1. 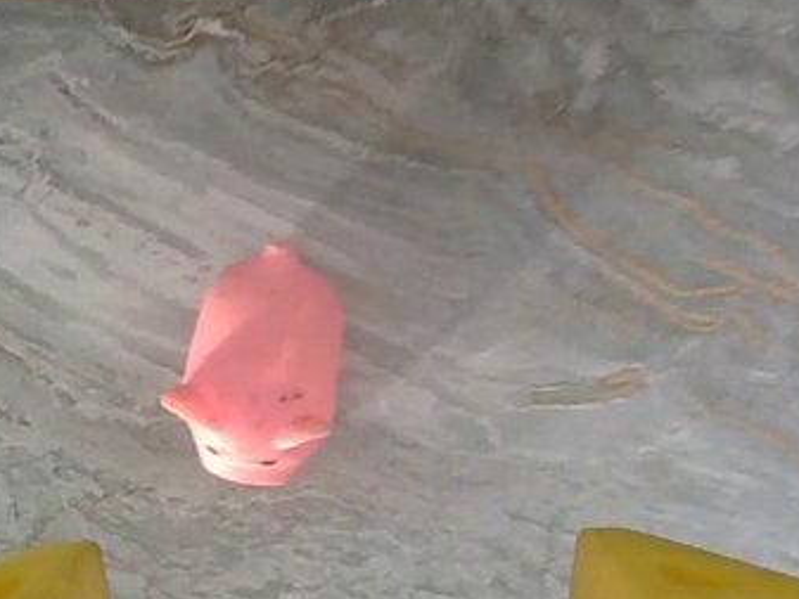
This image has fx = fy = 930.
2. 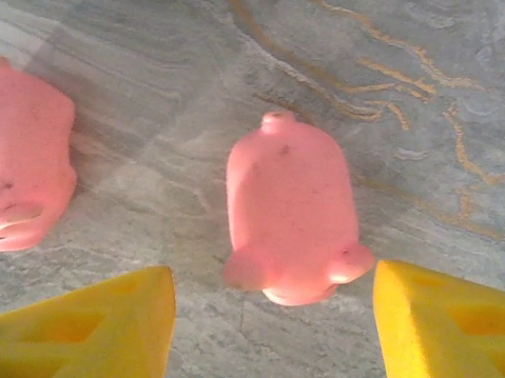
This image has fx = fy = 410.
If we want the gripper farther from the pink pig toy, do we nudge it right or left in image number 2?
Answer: right
